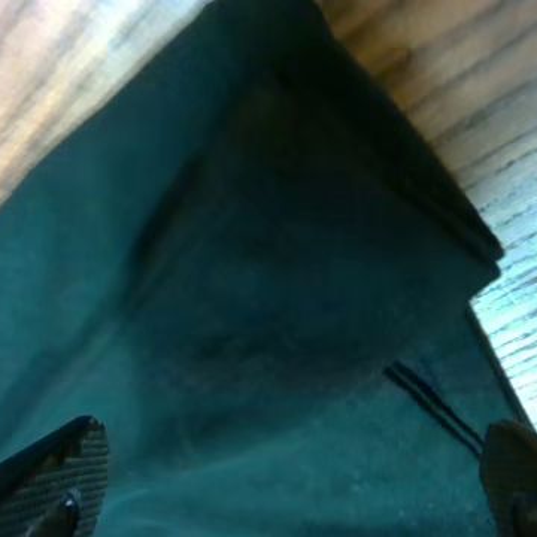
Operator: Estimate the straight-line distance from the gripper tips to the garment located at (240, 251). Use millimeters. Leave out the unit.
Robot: 50
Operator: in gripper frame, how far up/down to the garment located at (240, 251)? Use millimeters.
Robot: 23 up
